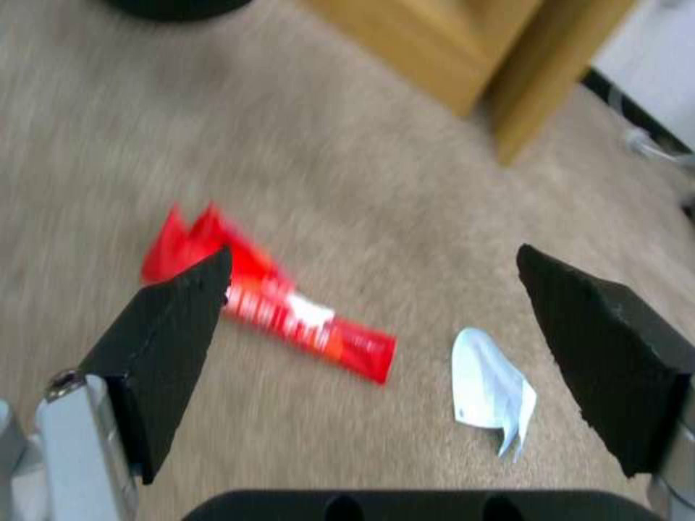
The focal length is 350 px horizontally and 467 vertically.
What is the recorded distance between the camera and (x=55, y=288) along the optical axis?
0.29 meters

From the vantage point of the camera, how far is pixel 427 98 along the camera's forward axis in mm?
689

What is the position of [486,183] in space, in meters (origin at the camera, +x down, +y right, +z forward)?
(-0.105, 0.256, 0.649)

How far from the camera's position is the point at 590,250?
708 mm

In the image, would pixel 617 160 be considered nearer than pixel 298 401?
No

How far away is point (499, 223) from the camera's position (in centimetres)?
60.7

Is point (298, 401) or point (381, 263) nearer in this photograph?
point (298, 401)

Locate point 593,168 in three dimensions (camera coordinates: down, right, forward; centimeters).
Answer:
(-17.9, 64.7, 92.1)

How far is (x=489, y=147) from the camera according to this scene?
714 millimetres

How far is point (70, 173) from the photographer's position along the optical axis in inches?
13.36

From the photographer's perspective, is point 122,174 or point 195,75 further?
point 195,75

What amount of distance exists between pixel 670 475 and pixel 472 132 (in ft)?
2.31

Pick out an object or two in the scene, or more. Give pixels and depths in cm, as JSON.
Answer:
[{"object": "white tissue", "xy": [486, 391], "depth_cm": 40.3}, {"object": "wrapper", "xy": [289, 310], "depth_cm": 33.0}]

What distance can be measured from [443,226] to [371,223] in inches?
5.09

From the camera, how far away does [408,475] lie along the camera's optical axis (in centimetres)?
34.0

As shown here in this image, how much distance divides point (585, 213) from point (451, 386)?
580 mm

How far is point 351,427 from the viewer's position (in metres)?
0.34

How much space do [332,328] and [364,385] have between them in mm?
61
